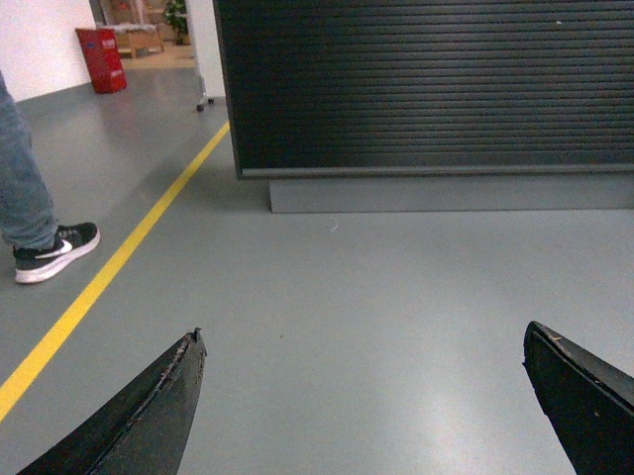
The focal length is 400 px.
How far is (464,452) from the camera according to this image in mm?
674

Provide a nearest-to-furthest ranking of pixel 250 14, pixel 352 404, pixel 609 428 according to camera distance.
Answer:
pixel 609 428
pixel 352 404
pixel 250 14

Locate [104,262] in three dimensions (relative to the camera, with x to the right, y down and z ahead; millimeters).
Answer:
(-659, 51, 1168)

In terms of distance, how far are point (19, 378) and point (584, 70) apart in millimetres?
1634

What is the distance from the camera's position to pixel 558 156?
50.21 inches

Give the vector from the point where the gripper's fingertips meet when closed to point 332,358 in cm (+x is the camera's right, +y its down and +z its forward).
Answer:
(0.2, 22.2, 75.5)

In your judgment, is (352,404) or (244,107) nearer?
(352,404)

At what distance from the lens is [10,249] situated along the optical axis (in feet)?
4.05

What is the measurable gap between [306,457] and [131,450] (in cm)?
68.2

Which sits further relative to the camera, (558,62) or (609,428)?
(558,62)

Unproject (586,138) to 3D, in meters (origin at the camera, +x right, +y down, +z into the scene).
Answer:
(0.817, -0.340, 1.247)

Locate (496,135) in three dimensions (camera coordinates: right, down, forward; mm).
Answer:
(528, -346, 1239)

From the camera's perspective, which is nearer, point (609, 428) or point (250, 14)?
point (609, 428)

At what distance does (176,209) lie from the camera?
1.48m

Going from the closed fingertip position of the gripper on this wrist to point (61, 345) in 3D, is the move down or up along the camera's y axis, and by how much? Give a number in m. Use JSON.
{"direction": "down", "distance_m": 0.207}

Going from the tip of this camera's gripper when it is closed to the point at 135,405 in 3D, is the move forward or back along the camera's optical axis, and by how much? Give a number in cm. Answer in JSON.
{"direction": "back", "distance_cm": 2.7}

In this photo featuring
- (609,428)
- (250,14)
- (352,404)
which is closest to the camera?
(609,428)

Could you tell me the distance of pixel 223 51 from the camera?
44.53 inches

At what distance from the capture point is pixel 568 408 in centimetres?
8.3

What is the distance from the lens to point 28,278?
1090 mm

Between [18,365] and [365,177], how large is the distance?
3.398 feet

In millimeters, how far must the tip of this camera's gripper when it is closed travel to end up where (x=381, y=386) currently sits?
744

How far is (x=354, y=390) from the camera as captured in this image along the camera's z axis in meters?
0.78

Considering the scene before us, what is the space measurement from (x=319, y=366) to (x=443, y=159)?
0.79 m

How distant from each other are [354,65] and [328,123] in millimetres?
178

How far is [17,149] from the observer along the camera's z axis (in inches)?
40.17
